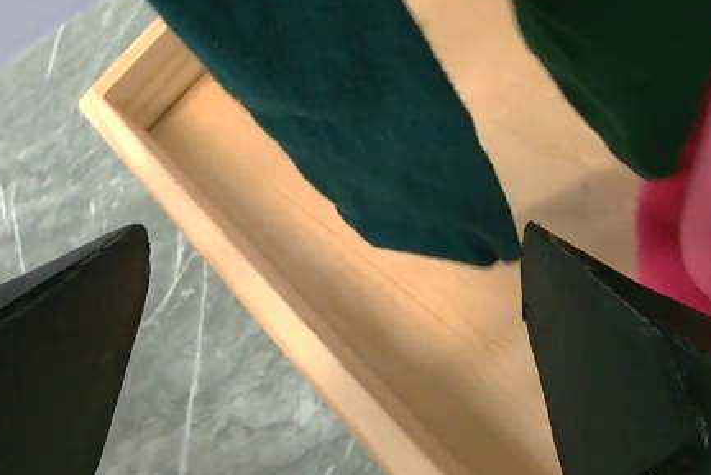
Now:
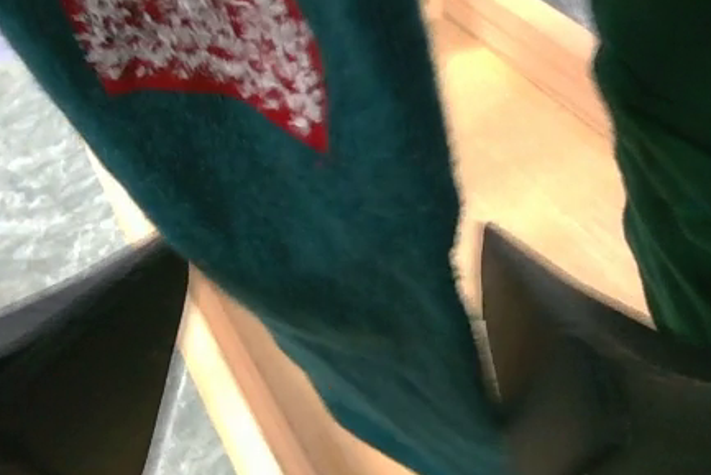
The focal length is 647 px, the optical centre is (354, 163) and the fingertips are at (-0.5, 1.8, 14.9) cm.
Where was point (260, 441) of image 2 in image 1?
[285, 307]
